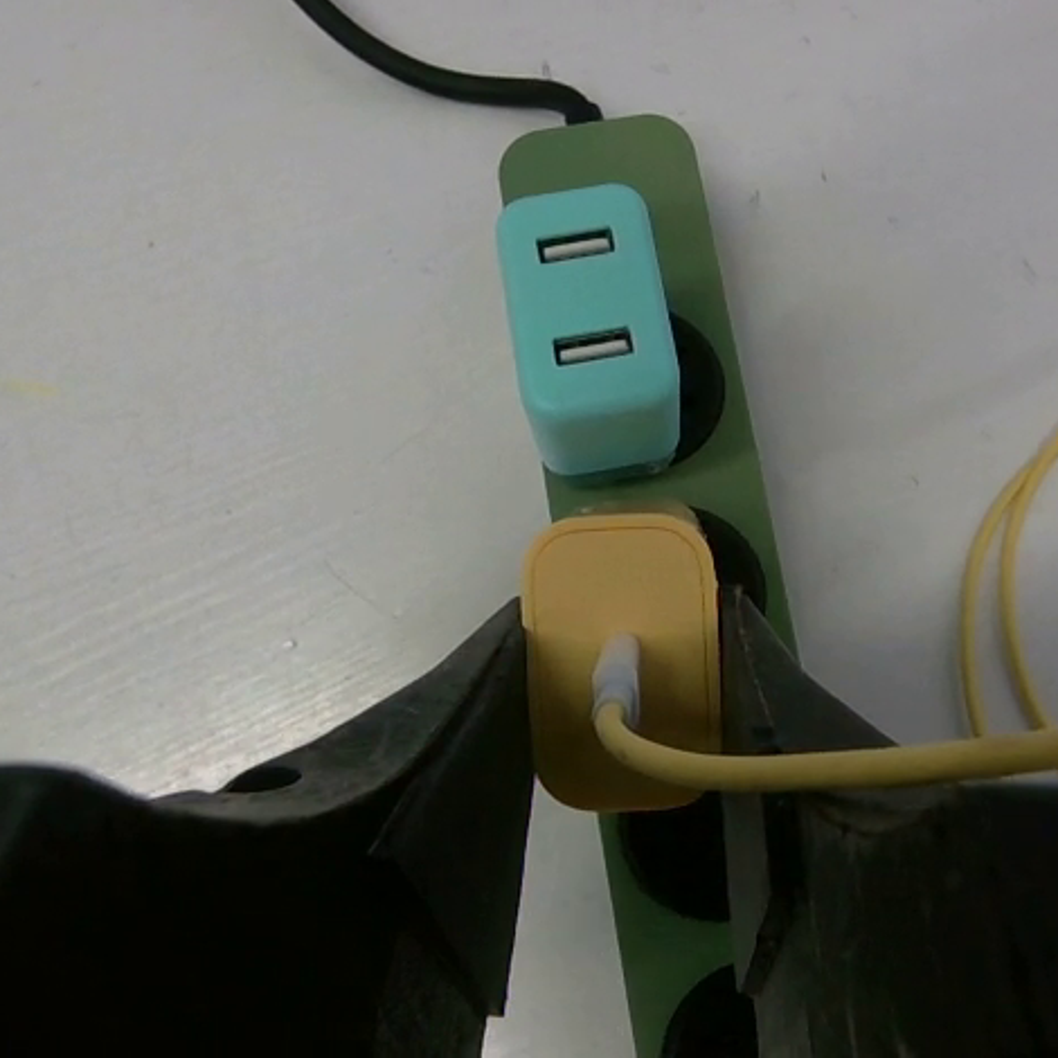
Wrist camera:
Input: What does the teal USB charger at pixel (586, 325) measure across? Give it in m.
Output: Around 0.025 m
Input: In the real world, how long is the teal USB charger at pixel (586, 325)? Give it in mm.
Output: Around 53 mm
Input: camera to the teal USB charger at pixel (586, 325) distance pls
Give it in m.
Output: Around 0.136 m
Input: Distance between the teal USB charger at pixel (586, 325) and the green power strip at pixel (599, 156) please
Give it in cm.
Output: Around 7.6 cm
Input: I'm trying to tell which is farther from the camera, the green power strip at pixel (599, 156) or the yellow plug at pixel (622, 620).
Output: The green power strip
